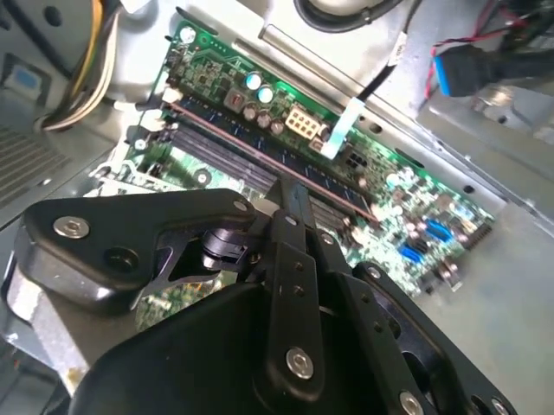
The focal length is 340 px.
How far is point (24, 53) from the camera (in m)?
0.201
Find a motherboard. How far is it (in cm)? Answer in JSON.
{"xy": [231, 127], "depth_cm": 19.1}
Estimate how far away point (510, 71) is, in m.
0.141
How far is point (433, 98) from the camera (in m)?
0.208
